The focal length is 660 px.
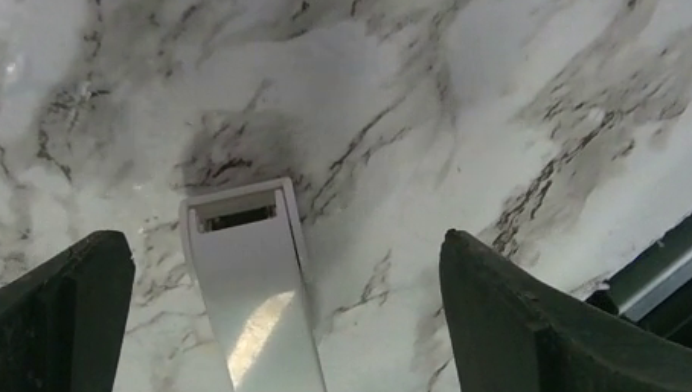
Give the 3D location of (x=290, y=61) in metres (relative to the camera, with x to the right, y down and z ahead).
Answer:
(-0.013, -0.031, 0.151)

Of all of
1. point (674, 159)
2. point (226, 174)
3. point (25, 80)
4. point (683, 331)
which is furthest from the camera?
point (683, 331)

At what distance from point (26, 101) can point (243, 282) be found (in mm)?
64

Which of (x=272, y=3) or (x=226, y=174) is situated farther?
(x=226, y=174)

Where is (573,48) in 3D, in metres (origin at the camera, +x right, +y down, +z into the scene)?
(0.055, -0.036, 0.163)

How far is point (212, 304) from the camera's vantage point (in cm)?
14.5

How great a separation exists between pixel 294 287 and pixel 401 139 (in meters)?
0.048

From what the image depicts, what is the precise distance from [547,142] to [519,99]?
1.7 centimetres

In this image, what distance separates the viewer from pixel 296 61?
0.151 metres

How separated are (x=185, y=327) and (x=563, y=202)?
114 millimetres

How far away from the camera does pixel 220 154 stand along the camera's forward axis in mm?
161

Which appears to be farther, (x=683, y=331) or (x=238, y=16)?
(x=683, y=331)

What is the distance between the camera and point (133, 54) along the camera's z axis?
14.3cm

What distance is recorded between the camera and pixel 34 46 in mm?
138

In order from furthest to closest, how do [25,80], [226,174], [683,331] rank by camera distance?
[683,331] → [226,174] → [25,80]

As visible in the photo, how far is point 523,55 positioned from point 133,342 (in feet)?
0.436

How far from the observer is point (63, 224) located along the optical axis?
16.4cm

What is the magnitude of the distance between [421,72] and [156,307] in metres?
0.097

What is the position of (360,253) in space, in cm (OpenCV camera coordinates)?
(0.4, 1.6, 18.8)

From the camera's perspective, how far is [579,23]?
15.9 centimetres

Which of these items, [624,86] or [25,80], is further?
[624,86]

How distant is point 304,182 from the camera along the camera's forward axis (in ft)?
0.559

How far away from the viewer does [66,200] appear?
0.160m
